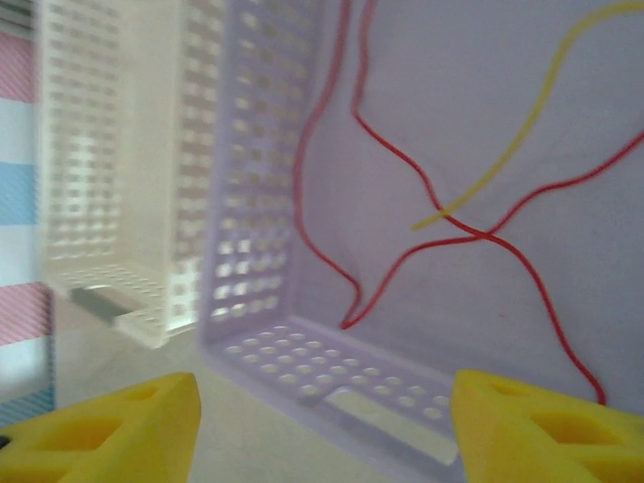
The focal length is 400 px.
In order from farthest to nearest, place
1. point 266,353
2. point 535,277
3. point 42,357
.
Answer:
point 42,357 > point 266,353 > point 535,277

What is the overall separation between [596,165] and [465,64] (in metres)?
0.086

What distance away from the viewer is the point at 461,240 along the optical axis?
8.89 inches

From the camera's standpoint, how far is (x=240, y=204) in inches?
9.68

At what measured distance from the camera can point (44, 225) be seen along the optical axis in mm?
375

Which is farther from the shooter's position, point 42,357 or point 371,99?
point 42,357

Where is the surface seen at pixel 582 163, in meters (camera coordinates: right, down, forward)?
(0.129, -0.039, 0.190)

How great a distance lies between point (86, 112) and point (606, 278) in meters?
0.439

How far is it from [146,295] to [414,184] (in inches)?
9.86

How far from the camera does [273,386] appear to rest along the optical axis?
218 mm

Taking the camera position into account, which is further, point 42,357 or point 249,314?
point 42,357

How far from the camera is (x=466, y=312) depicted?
0.746ft

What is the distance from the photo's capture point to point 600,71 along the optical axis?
0.604 feet

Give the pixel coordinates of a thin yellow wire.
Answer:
(523, 131)

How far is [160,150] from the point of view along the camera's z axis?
1.268 ft

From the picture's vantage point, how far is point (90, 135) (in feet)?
1.284

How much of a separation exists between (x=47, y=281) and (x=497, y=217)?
0.394 meters

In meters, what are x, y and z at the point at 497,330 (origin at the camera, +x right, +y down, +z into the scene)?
(0.100, 0.049, 0.219)
